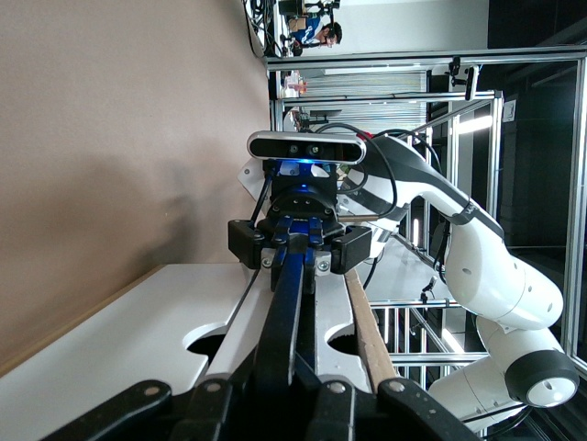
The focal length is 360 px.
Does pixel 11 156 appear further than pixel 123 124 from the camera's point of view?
No

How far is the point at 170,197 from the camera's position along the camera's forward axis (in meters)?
0.43

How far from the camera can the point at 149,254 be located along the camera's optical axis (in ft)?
1.22

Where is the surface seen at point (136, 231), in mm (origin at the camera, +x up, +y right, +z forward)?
(-6, -156, 346)

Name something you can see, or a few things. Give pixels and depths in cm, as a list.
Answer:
- handle (296,295): 17.3 cm

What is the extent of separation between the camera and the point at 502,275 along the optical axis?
491mm

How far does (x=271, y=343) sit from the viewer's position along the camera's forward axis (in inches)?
5.24

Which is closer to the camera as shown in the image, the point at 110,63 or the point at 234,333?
the point at 234,333

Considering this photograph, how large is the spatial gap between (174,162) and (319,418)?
1.326 ft

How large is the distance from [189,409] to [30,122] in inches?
8.47

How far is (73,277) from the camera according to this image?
25.5cm

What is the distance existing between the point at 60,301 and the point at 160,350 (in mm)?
92

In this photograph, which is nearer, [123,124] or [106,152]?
[106,152]

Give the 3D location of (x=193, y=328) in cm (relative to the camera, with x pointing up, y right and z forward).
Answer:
(-6.8, -6.7, 23.3)

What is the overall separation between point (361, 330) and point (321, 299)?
0.181 ft

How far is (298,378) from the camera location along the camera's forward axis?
0.12 meters

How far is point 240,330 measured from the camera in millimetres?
215

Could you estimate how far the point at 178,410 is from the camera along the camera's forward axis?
0.10m
